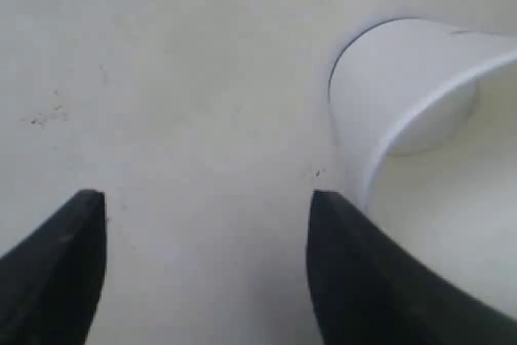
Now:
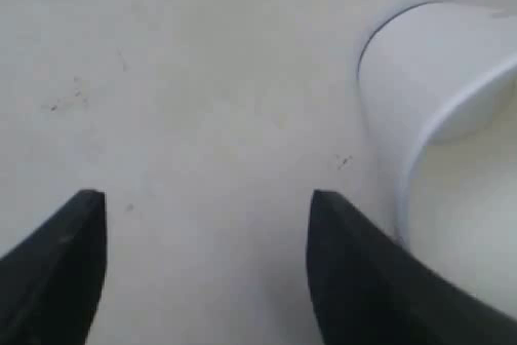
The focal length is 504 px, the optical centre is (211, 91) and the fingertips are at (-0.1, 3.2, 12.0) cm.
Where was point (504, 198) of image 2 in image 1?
[462, 211]
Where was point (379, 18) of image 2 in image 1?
[349, 34]
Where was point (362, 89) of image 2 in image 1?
[332, 102]
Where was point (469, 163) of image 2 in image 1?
[430, 177]
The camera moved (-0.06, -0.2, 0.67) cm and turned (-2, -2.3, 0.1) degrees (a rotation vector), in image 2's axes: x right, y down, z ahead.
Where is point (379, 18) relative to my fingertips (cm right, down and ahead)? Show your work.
In image 1: (349, 34)
Lens distortion: small
Without the rotation = (349, 34) rotated by (2, 2.3, -0.1) degrees = (372, 15)
Disparity in x = 372 − 379 = -7 px, too small to triangulate
Depth by eye ≈ 17.5 cm
Right of the camera = (x − centre x) × depth ÷ focal length = (379 − 211) × 17.5 ÷ 504 = 5.8 cm
Down from the camera = (y − centre y) × depth ÷ focal length = (18 − 91) × 17.5 ÷ 504 = -2.5 cm
From the fingertips = (right, down, depth) − fingertips = (5.8, -2.5, 17.5) − (-0.1, 3.2, 12.0) = (5.9, -5.7, 5.5) cm
Would the fingertips close on that exact spot? no
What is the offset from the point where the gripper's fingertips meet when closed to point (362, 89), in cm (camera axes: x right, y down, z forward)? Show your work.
In image 1: (332, 102)
Lens distortion: small
Without the rotation = (332, 102) rotated by (2, 2.3, -0.1) degrees = (354, 84)
Disparity in x = 354 − 362 = -8 px, too small to triangulate
Depth by eye ≈ 17.4 cm
Right of the camera = (x − centre x) × depth ÷ focal length = (362 − 211) × 17.4 ÷ 504 = 5.2 cm
Down from the camera = (y − centre y) × depth ÷ focal length = (89 − 91) × 17.4 ÷ 504 = -0.1 cm
From the fingertips = (right, down, depth) − fingertips = (5.2, -0.1, 17.4) − (-0.1, 3.2, 12.0) = (5.3, -3.3, 5.4) cm
Would the fingertips close on that exact spot? no
